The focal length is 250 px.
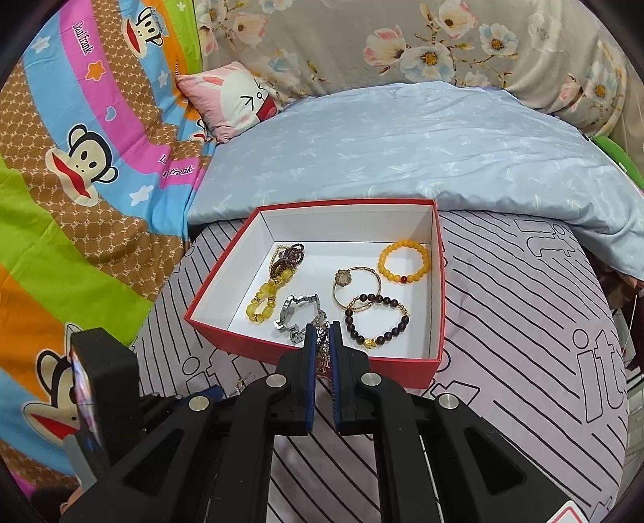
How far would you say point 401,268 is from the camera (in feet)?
0.90

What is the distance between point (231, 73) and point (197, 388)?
1.04 metres

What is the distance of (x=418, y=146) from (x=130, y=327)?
615 mm

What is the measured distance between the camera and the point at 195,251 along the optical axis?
40.5 cm

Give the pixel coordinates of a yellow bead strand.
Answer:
(270, 293)

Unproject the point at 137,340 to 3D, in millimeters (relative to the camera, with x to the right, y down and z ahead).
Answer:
(-285, 106, 292)

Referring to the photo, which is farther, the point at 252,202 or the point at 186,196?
the point at 186,196

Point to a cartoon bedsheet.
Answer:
[79, 181]

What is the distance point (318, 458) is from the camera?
0.536ft

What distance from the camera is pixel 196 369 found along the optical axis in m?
0.24

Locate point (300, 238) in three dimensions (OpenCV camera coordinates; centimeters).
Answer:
(-3.2, -4.5, 34.5)

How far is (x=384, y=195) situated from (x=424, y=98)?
0.65 metres

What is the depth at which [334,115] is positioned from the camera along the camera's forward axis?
0.67 meters

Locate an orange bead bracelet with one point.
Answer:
(404, 260)

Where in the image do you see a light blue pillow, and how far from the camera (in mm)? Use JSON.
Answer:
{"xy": [422, 149], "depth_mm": 400}

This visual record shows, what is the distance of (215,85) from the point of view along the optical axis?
652mm

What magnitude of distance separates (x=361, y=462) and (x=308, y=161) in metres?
0.47

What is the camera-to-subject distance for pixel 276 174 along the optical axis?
441mm

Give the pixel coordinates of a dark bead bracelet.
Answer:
[375, 322]

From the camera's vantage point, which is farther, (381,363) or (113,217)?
(113,217)

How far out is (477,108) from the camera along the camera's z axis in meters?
0.56

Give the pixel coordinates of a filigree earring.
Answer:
(323, 354)
